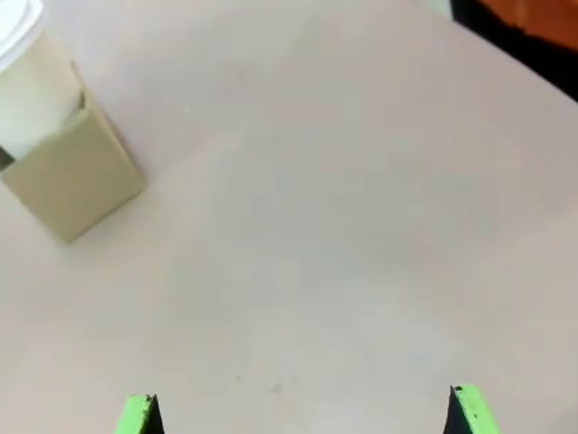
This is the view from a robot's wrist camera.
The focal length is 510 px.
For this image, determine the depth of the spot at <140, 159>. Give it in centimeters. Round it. 42 cm from the camera.
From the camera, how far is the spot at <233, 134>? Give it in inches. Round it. Somewhere near 16 in.
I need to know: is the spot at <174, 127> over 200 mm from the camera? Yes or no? Yes
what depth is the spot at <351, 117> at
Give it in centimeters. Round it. Approximately 39 cm.
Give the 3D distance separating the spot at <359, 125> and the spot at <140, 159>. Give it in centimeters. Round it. Roughly 18 cm in a straight line.
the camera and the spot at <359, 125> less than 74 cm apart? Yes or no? Yes
